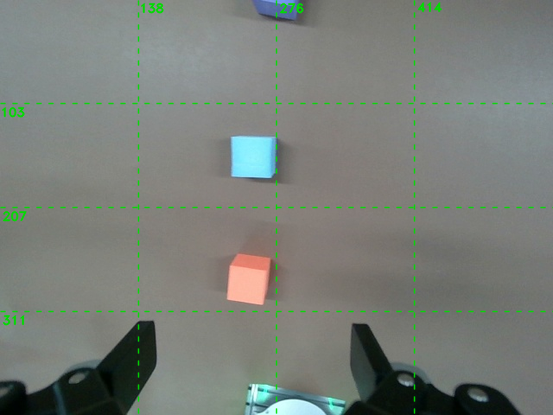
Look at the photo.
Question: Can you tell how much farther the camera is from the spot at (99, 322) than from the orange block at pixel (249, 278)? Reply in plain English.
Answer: 0.110 m, approximately.

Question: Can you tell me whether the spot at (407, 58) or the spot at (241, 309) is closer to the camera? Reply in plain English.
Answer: It looks like the spot at (407, 58) is nearer.

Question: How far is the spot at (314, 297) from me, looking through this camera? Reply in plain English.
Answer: Somewhere near 0.614 m.

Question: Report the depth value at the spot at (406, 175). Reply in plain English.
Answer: I'd estimate 0.549 m.

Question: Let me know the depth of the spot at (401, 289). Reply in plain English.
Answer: Roughly 0.595 m from the viewpoint.

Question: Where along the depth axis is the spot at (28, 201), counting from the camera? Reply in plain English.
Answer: Roughly 0.619 m.

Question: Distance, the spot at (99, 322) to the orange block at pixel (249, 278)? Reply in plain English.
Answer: Straight line: 0.348 m.

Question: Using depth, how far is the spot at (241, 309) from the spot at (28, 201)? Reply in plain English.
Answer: Close to 0.446 m.

